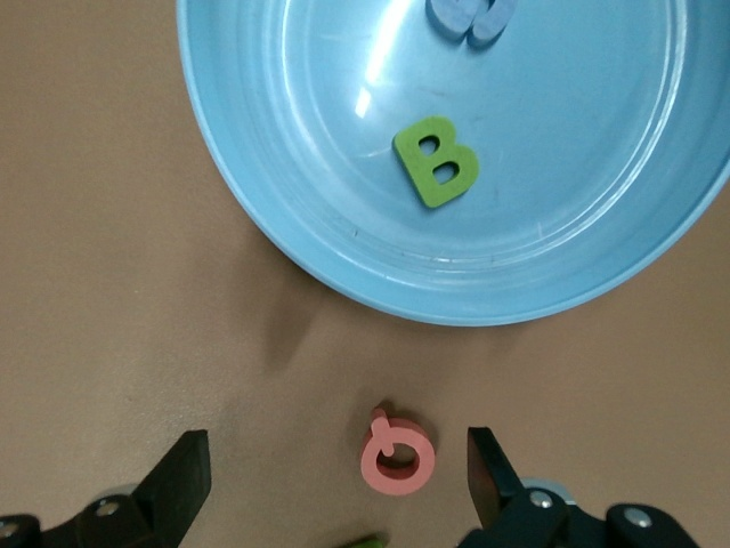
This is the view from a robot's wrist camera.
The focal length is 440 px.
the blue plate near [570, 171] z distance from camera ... 0.173 metres
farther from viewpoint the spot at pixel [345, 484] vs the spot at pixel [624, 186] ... the spot at pixel [345, 484]
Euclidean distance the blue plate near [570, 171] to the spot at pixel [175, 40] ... 0.159 metres
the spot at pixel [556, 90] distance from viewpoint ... 0.168 metres
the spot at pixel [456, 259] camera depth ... 0.176 metres
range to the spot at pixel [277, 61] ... 0.160 metres
